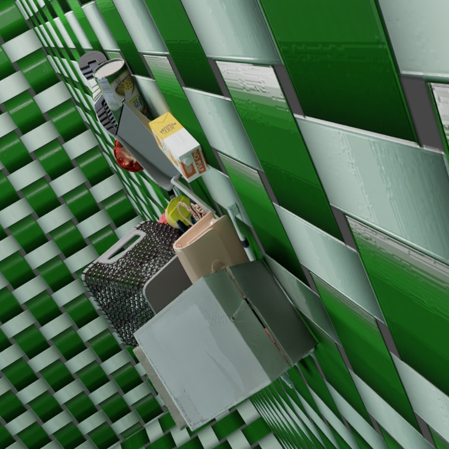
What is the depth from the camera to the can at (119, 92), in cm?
111.4
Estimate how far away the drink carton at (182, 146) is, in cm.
94.8
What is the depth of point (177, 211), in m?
1.258
